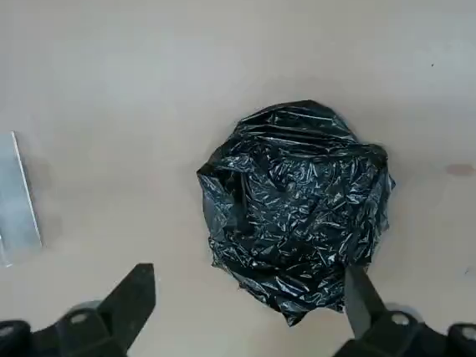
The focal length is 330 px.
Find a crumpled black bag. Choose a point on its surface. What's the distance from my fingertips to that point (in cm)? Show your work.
Where the fingertips would meet: at (252, 270), depth ≈ 15.6 cm
Crumpled black bag: at (297, 202), depth ≈ 59.4 cm
Ahead = object depth - fingertip depth = 59.4 - 15.6 = 43.8 cm
Right of the fingertips ≈ 6.0 cm
Down from the fingertips ≈ 1.8 cm
Distance = √(ahead² + right² + down²) = √(43.8² + 6.0² + 1.8²) = 44.2 cm
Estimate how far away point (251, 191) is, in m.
0.593
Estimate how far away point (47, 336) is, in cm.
9.7
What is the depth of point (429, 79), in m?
0.548
